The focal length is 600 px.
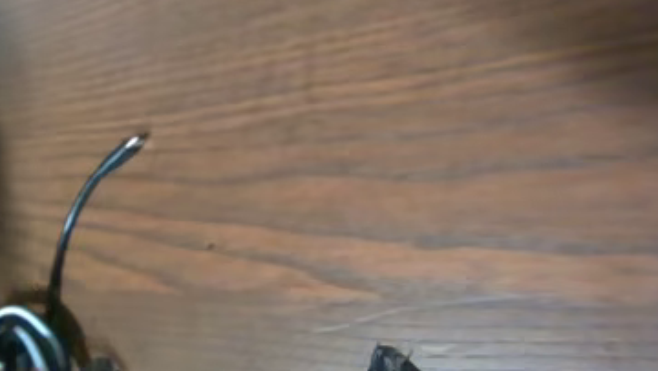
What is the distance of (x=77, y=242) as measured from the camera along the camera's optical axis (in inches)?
12.49

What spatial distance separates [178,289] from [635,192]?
19.2 cm

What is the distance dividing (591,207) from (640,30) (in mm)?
60

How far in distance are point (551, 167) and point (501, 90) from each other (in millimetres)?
33

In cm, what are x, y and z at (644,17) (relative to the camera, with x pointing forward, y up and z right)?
(21.3, 5.5, 10.1)

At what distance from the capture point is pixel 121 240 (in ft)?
0.992

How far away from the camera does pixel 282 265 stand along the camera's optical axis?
26.0 centimetres

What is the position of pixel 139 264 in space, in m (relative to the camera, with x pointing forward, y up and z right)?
(0.295, -0.041, -0.098)

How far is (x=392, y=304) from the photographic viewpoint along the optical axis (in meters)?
0.238

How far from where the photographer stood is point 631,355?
20.5 centimetres

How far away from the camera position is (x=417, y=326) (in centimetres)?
23.3

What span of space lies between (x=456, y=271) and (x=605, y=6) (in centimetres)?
10.3

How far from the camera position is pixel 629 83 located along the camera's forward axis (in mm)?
213

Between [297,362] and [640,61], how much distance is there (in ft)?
0.548

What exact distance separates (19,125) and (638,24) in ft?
1.065

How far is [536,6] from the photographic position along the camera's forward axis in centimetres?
22.7

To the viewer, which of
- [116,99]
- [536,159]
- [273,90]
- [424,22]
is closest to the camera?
[536,159]

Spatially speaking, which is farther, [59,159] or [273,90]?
[59,159]

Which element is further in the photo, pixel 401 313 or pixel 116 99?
pixel 116 99

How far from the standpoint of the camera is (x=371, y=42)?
25.2 centimetres

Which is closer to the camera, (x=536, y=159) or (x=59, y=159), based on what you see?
(x=536, y=159)

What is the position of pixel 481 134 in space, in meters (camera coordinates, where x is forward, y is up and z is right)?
(0.230, 0.019, 0.054)

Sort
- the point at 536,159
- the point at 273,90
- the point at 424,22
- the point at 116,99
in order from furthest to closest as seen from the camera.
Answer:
the point at 116,99, the point at 273,90, the point at 424,22, the point at 536,159
